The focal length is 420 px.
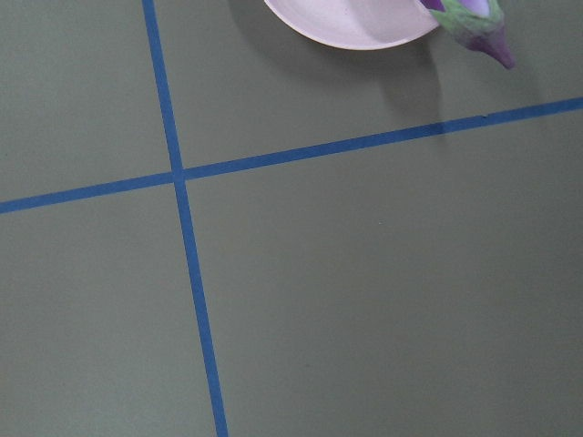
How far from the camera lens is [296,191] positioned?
1.212ft

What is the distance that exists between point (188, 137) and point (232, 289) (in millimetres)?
140

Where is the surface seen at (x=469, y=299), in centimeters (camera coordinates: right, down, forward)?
(15.3, 6.9, 36.4)

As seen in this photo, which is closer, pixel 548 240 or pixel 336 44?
pixel 336 44

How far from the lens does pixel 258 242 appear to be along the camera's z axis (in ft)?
1.221

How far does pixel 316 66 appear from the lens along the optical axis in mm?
366

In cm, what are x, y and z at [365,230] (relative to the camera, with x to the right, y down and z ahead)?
(6.4, 0.9, 36.7)

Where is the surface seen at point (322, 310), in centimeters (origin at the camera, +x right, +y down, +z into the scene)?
(2.7, 7.9, 37.1)

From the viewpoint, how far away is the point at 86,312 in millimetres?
381

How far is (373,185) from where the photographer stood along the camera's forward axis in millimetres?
366

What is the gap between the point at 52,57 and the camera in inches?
14.83

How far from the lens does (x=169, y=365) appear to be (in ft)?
1.241

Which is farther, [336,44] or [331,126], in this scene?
[331,126]

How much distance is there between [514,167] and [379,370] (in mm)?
209

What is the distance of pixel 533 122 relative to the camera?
358 millimetres

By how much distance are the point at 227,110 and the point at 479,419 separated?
13.69 inches

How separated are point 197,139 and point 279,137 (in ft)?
0.238

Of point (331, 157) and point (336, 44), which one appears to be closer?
point (336, 44)

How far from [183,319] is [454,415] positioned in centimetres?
25.2

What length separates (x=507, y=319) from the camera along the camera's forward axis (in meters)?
0.363

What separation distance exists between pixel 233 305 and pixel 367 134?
19.0 centimetres
